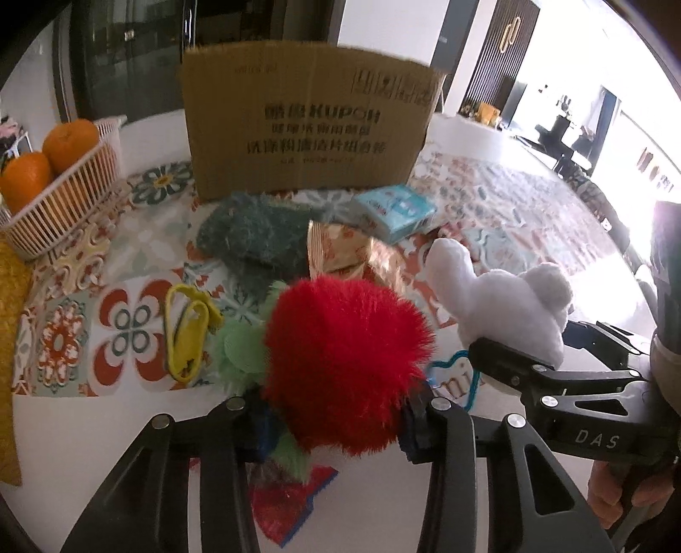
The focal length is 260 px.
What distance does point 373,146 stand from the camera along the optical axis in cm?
23.0

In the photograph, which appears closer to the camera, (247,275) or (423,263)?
(247,275)

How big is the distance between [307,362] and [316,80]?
0.680 ft

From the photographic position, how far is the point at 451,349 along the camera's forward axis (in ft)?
0.604

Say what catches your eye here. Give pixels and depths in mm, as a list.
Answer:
- yellow clip (187, 332): 141 mm
- blue carabiner (456, 374): 172 mm
- red snack packet (290, 498): 97 mm
- open cardboard box (307, 123): 193 mm
- dark green fuzzy cloth (256, 234): 184 mm

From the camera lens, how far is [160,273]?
181mm

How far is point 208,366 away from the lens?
0.493ft

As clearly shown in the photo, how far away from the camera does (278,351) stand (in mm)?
79

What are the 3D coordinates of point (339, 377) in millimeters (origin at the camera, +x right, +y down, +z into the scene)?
(0, 25, 71)

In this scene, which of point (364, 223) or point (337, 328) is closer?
point (337, 328)

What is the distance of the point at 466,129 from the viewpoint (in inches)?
22.22

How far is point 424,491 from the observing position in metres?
0.123

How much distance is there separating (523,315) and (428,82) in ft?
0.706

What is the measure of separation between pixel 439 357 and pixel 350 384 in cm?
13.2

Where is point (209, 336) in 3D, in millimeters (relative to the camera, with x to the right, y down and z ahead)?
(-87, 32, 160)

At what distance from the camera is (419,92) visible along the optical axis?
185 mm

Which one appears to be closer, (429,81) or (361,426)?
(361,426)

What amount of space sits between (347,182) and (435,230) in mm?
105
